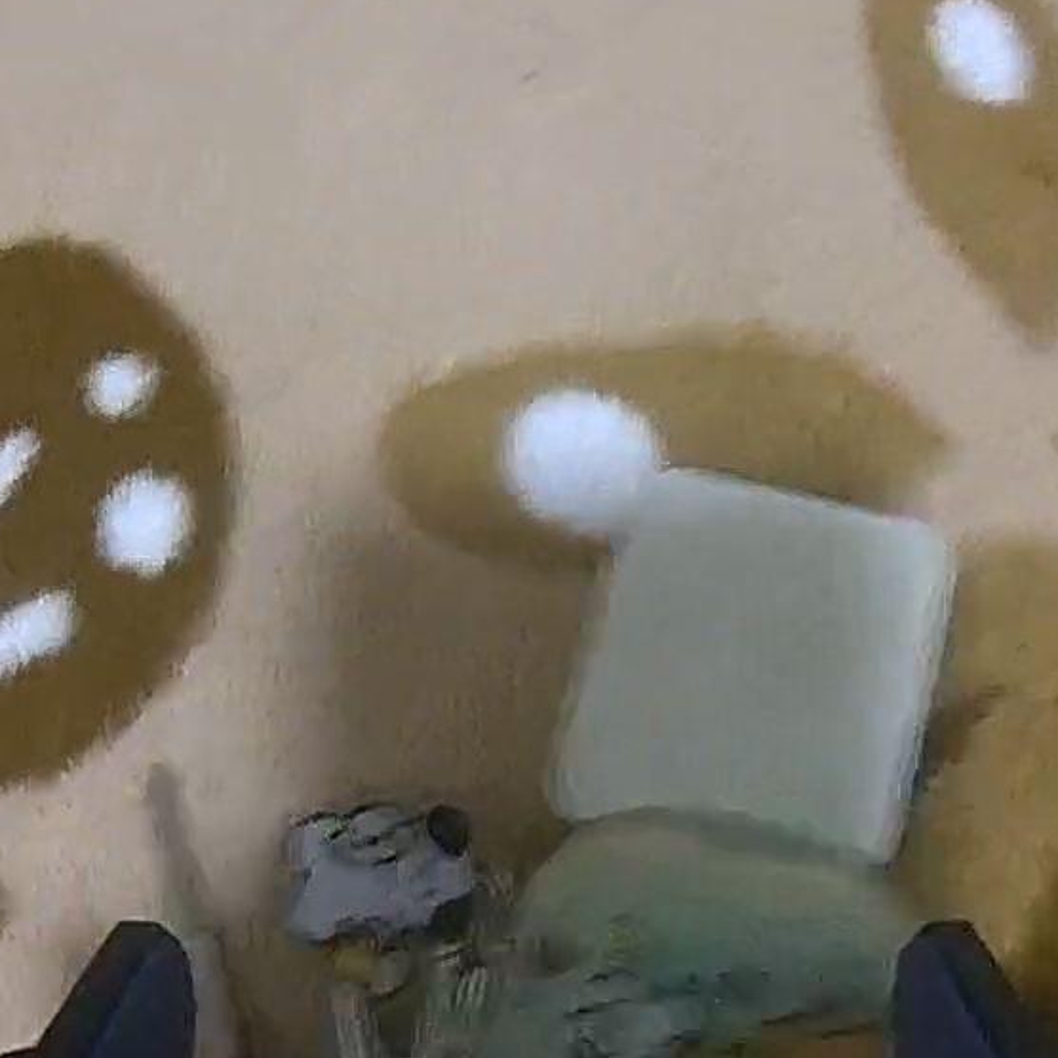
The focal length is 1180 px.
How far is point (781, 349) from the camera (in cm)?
18.9
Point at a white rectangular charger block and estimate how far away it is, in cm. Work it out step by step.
Pixel: (764, 634)
Endpoints: (588, 636), (927, 706)
Size in pixels = sqrt((927 - 588)^2 + (706 - 636)^2) = 346 px
True size: about 4.6 cm
Depth = focal length * true size / size in pixels = 1180 * 4.6 / 346 = 15.7 cm
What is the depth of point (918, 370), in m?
0.184
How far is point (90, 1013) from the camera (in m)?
0.093
